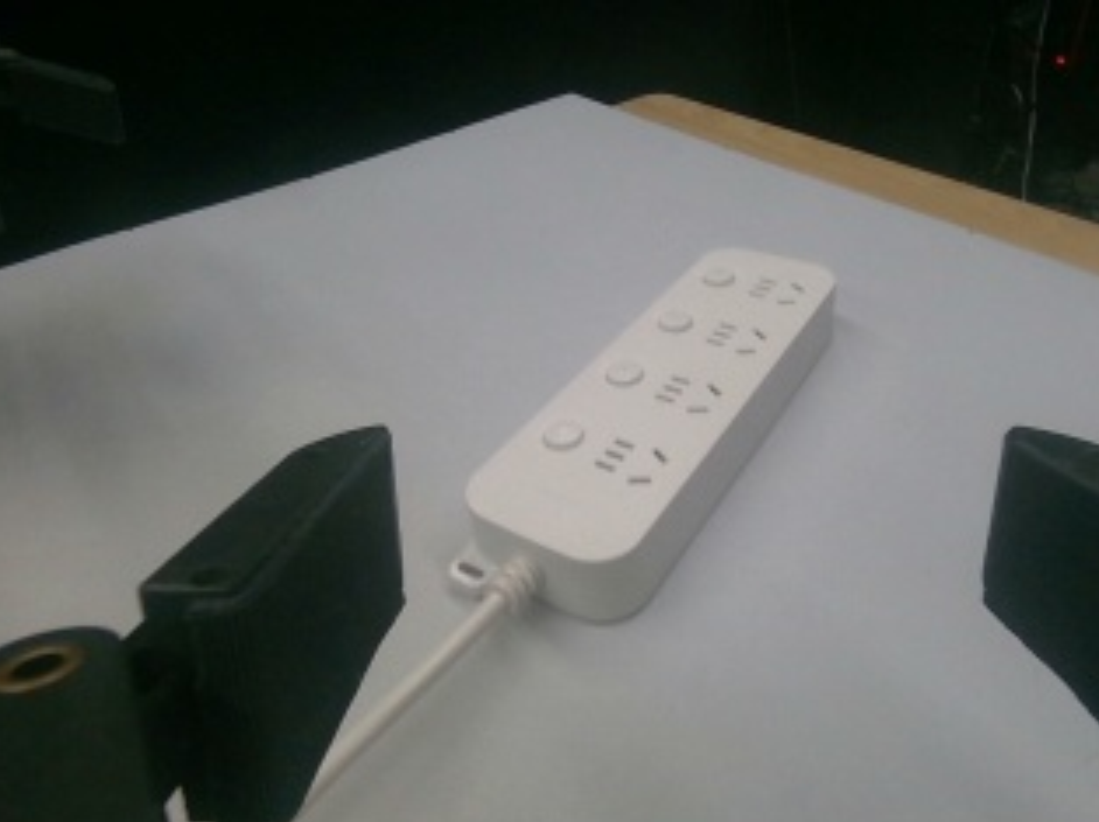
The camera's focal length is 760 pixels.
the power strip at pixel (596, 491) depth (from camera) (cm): 25.5
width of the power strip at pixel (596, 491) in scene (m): 0.073
